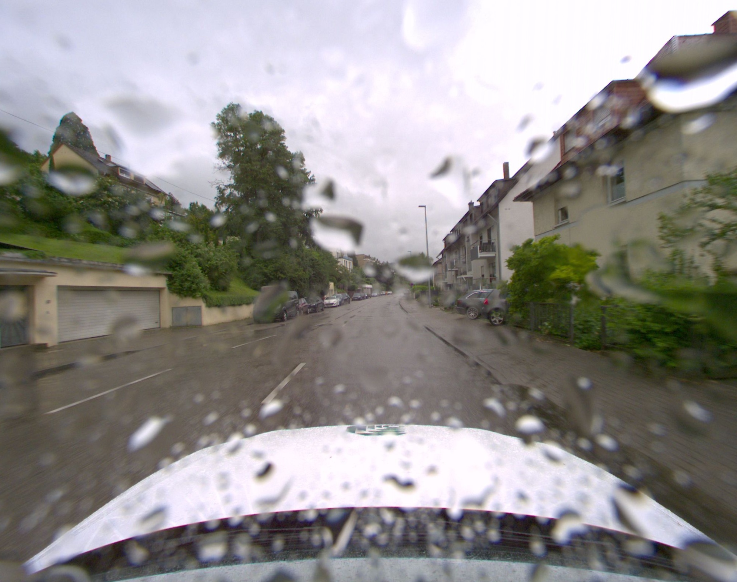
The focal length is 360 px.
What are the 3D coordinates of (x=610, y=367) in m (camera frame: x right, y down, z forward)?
(4.35, 1.36, 6.46)

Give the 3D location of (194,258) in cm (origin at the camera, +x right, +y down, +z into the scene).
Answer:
(-1150, -207, 2371)

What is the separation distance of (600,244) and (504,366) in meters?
9.42

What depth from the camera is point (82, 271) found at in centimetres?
1437

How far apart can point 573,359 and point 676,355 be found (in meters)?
1.93

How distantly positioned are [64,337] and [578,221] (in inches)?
832

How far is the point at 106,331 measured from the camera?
632 inches

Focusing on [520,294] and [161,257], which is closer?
[520,294]

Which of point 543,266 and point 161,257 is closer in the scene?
point 543,266

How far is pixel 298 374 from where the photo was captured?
725 centimetres

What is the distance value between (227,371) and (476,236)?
94.0 ft

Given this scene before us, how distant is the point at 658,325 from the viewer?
5.78 metres

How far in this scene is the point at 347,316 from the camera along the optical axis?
27.2 metres

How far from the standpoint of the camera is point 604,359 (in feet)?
23.4

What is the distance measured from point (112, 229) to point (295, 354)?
119ft

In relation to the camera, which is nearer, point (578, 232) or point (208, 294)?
point (578, 232)

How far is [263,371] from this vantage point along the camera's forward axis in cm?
751

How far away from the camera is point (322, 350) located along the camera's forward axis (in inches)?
407

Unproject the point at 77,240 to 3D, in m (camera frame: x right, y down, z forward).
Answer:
(-20.19, -3.48, 25.02)

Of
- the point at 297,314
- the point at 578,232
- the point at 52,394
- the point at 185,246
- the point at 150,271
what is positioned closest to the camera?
the point at 52,394

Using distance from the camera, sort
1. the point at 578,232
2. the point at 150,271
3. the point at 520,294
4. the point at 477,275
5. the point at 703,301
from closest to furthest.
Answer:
the point at 703,301 < the point at 520,294 < the point at 578,232 < the point at 150,271 < the point at 477,275

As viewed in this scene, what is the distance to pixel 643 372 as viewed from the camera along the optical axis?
233 inches

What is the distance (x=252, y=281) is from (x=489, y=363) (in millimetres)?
29202
